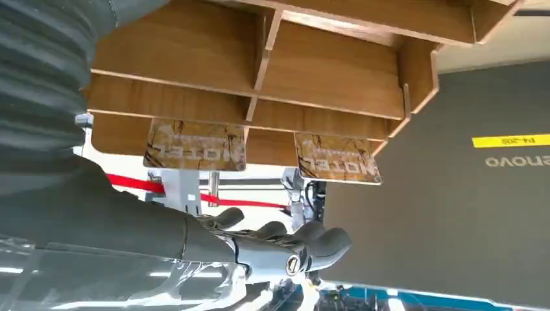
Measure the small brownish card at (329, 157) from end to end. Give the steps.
Physical span ~ 5.4 cm
Edge pixels: (298, 155), (374, 162)
Span in pixels = sqrt((374 - 298)**2 + (162 - 155)**2) = 76 px
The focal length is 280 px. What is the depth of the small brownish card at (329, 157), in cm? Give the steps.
Depth = focal length * physical span / span in pixels = 280 * 5.4 / 76 = 19.9 cm
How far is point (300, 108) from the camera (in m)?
0.20
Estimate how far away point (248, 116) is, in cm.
18.5
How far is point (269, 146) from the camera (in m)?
0.23
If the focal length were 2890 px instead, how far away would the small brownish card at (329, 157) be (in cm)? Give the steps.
Depth = focal length * physical span / span in pixels = 2890 * 5.4 / 76 = 205.3 cm
